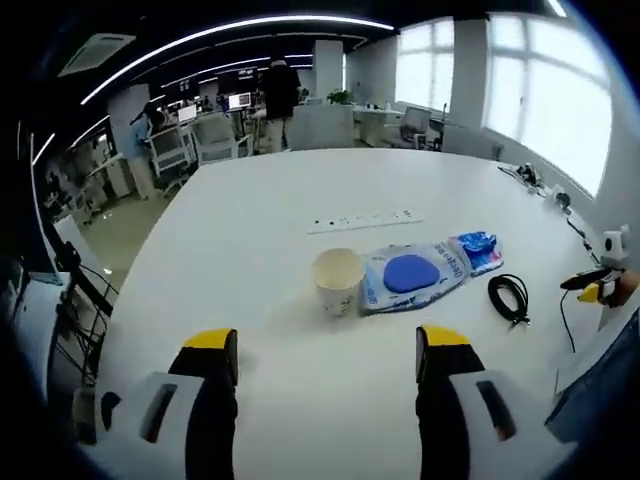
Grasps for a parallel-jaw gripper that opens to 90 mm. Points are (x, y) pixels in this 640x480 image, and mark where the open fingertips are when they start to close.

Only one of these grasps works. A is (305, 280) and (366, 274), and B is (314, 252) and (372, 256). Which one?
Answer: A

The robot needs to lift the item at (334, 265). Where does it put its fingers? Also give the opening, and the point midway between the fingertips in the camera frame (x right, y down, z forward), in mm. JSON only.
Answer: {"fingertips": [[305, 280], [368, 284]], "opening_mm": 87, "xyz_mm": [14, 61, 283]}

